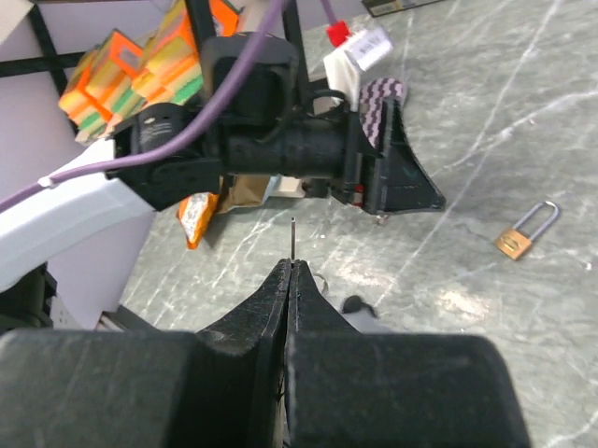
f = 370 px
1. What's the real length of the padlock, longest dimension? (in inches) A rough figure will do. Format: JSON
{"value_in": 3}
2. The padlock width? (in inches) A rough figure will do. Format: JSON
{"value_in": 1}
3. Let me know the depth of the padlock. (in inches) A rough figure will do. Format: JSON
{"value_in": 16}
